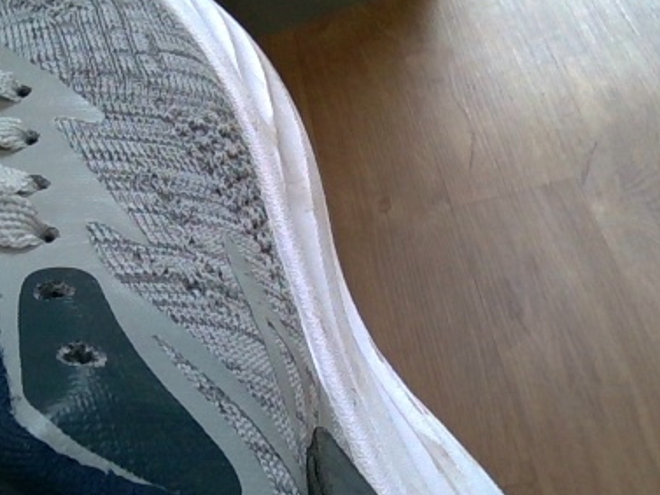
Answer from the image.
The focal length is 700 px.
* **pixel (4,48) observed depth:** 13 centimetres.
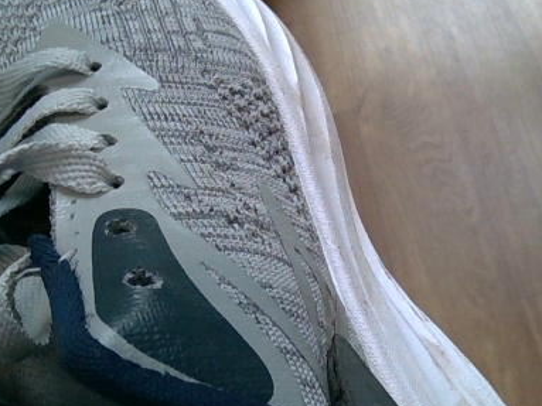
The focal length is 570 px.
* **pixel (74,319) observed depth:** 7 centimetres.
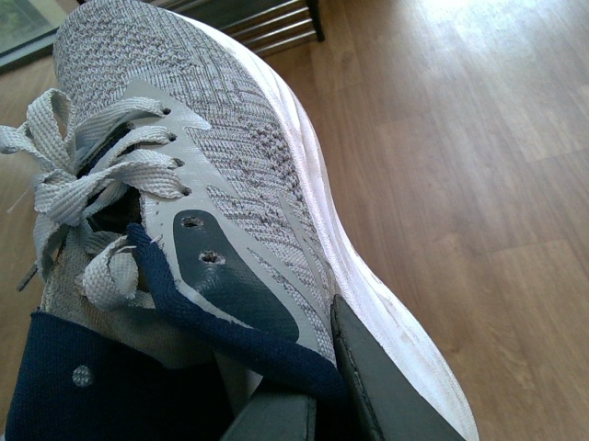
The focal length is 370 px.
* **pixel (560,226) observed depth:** 57 centimetres.
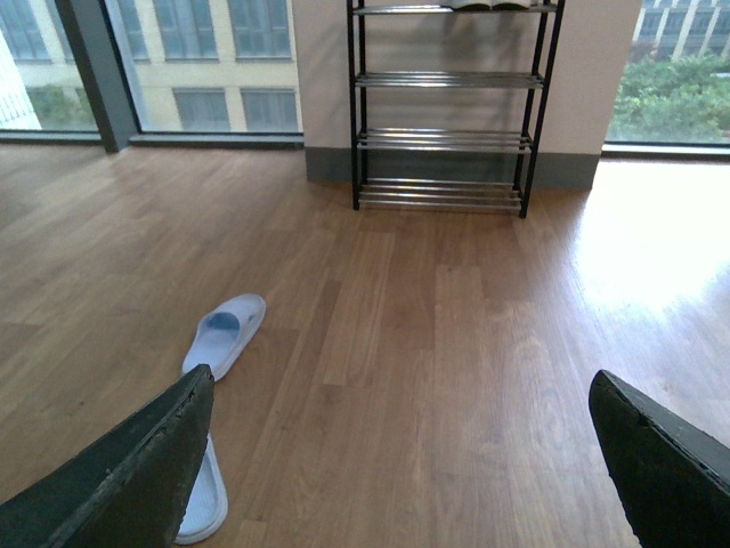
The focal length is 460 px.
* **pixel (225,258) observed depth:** 114 centimetres.
